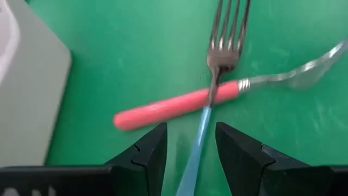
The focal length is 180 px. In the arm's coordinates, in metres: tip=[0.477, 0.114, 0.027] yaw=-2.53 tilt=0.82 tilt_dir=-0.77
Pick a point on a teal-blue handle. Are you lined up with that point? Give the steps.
Teal-blue handle: pixel (196, 148)
Spot straight below the gripper: (195, 139)
Offset right in the picture ~ 0.000 m
Offset up in the picture ~ -0.006 m
Picture right, in the arm's axes = (cos(yaw), sin(yaw)) = (cos(-2.53), sin(-2.53)) = (-0.819, -0.574)
Picture up, in the arm's axes = (-sin(yaw), cos(yaw)) = (0.574, -0.819)
Move = offset right * picture right + offset up * picture up = 0.000 * (-0.819, -0.574) + (-0.006) * (0.574, -0.819) = (-0.003, 0.005) m
New position = tip + move = (0.477, 0.114) + (-0.003, 0.005) = (0.474, 0.119) m
Length of the move = sqrt((-0.003)**2 + 0.005**2) = 0.006 m
Lined up (within 0.02 m)? 0.006 < 0.02, so yes
